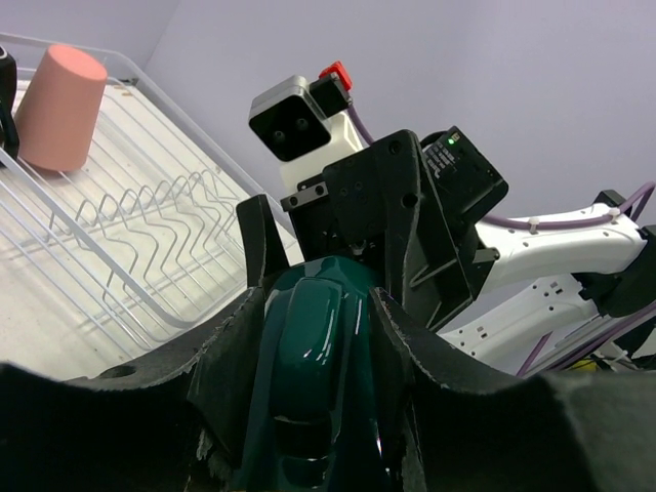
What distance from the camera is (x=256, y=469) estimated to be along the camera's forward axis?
0.117 m

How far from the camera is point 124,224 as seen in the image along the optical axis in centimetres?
53.9

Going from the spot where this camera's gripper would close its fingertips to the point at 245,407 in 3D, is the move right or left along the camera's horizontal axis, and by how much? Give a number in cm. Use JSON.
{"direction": "left", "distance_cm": 1.9}

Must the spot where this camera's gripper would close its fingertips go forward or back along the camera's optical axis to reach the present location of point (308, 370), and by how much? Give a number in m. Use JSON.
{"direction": "back", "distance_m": 0.033}

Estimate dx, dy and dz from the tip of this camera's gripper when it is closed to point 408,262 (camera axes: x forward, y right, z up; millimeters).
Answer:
(47, 44, 18)

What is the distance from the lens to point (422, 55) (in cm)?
69.9

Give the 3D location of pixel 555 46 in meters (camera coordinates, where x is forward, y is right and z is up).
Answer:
(0.643, 0.359, 0.330)

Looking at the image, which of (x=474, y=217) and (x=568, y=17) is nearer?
(x=474, y=217)

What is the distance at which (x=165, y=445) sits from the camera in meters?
0.062

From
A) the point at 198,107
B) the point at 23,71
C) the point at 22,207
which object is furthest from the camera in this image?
the point at 198,107

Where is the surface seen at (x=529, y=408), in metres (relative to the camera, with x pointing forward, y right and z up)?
(0.039, 0.019, -0.016)

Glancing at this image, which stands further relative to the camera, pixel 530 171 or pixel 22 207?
pixel 530 171

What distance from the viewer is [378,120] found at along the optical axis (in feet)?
2.475

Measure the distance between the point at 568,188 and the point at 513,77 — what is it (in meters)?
0.217

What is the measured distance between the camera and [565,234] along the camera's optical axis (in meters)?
0.396

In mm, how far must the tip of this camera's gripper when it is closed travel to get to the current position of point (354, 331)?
18

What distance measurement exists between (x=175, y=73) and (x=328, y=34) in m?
0.337

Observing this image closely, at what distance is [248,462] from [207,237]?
55.8cm

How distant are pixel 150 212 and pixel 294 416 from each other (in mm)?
552

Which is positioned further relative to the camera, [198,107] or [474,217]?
[198,107]

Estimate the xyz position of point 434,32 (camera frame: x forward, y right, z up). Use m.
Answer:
(0.682, 0.172, 0.373)

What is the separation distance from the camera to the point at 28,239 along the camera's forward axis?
1.408 ft

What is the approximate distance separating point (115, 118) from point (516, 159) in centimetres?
71.3

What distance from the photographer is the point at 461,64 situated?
68.7cm

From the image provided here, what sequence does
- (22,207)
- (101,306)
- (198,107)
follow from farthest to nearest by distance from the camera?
(198,107) → (22,207) → (101,306)

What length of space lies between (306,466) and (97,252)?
0.316m

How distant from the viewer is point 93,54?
0.690 m
